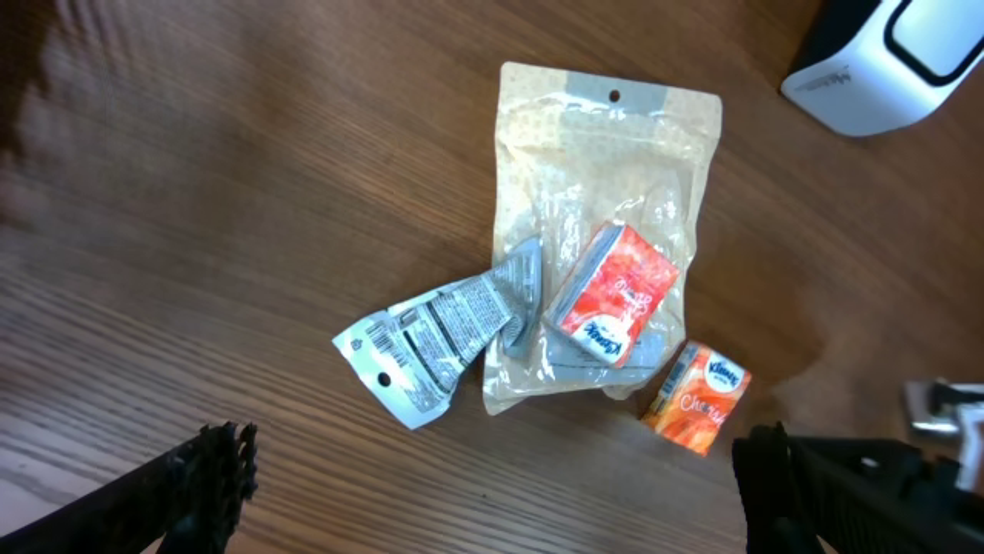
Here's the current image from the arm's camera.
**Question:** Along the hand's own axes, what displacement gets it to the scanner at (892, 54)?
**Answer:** right by 9.7 inches / up by 2.5 inches / forward by 10.5 inches

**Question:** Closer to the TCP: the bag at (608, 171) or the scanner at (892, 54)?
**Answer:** the bag

